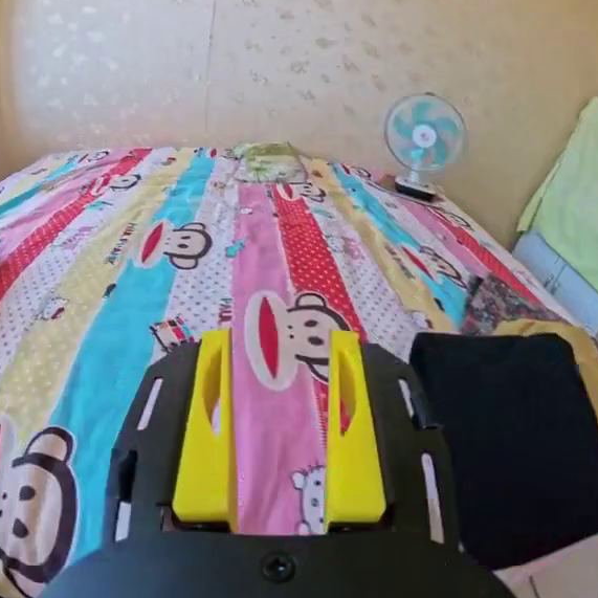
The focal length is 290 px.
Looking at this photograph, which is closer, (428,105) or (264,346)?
(264,346)

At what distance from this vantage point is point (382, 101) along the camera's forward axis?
1344 mm

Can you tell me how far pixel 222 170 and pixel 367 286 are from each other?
33.47 inches

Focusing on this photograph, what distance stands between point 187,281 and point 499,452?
21.30 inches

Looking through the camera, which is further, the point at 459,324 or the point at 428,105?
the point at 428,105

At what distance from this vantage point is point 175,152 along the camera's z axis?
4.108ft

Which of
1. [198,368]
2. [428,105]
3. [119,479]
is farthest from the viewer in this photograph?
[428,105]

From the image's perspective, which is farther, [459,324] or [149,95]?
[149,95]

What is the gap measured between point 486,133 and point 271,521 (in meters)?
2.051

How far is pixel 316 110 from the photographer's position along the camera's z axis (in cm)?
135.2

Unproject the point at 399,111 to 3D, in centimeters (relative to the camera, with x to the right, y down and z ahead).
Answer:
(46.9, -87.1, 117.9)

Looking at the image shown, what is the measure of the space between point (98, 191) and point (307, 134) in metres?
1.051

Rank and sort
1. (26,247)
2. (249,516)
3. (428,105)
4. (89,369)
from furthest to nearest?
(428,105)
(26,247)
(89,369)
(249,516)

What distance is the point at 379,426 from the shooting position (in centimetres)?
7.4

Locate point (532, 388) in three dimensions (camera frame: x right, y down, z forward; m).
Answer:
(0.297, 0.100, 0.292)

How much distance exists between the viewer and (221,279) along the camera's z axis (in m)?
0.537

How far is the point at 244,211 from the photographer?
0.810 m

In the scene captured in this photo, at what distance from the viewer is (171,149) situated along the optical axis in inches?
51.07

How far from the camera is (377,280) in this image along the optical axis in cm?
61.8

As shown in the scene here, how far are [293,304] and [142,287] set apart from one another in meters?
0.271

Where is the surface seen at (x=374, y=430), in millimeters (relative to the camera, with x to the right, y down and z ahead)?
(21, 35, 73)

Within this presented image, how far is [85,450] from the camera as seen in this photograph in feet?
0.749

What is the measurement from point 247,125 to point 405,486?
161.6cm
